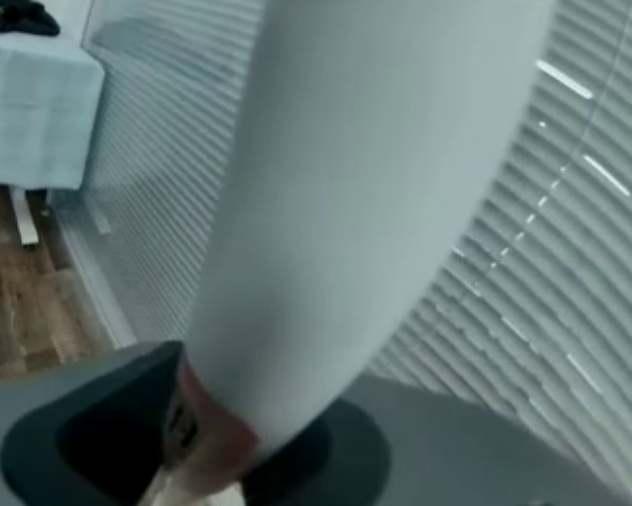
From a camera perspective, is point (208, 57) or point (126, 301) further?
point (126, 301)

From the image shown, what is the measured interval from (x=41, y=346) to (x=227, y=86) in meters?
0.900

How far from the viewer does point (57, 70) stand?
447 mm

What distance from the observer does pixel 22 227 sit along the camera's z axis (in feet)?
2.344

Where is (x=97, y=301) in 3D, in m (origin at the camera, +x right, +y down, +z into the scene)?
(-0.715, 0.200, 0.816)

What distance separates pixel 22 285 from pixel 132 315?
0.441 metres

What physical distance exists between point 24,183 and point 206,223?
0.643 m

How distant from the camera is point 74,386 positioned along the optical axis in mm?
57

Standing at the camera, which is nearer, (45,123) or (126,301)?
(45,123)

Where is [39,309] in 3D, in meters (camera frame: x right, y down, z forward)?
(-0.851, 0.233, 0.672)

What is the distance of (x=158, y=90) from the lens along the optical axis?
1.711 ft

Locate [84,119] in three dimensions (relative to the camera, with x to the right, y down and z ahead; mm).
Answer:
(-649, -379, 600)

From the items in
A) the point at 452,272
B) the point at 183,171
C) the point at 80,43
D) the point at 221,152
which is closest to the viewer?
the point at 452,272

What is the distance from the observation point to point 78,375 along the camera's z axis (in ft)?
0.201

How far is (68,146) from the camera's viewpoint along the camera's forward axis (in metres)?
0.611

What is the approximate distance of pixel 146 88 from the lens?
536 mm

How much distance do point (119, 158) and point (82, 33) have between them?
56.0 centimetres

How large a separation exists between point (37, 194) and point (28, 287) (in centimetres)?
55.4

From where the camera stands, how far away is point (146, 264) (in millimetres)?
665

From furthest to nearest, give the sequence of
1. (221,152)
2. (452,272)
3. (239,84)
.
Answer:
(221,152)
(239,84)
(452,272)

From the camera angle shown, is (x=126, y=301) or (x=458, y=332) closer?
(x=458, y=332)

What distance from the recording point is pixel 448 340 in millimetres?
384

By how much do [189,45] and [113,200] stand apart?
1.632 ft
